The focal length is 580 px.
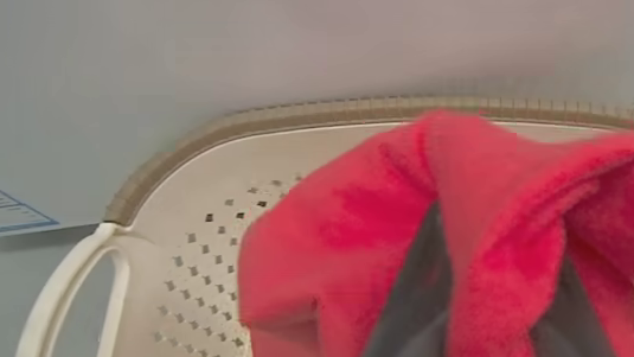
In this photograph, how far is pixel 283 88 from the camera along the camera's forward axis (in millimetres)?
270

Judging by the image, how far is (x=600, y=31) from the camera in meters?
0.232

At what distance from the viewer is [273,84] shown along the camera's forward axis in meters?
0.268

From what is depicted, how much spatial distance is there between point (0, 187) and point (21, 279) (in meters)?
0.101

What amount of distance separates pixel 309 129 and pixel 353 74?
3.7cm

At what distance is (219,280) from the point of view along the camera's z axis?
33.7cm

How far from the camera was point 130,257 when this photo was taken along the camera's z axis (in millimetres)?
280

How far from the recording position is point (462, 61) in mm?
251

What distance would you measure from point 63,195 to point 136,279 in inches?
3.96

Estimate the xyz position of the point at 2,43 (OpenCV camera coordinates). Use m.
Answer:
(-0.110, -0.050, 0.238)

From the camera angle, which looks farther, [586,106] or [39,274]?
[39,274]

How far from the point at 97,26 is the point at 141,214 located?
3.40 inches

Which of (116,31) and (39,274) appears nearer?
(116,31)

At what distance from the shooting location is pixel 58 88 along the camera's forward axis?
26.6cm

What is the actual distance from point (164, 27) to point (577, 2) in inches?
6.35

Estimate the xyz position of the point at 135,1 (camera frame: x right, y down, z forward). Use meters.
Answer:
(-0.061, -0.061, 0.218)

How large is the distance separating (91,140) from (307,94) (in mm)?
104

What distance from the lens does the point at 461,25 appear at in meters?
0.229

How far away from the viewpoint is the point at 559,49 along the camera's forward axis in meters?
0.243

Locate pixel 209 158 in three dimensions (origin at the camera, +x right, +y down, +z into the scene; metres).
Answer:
(-0.047, -0.009, 0.287)
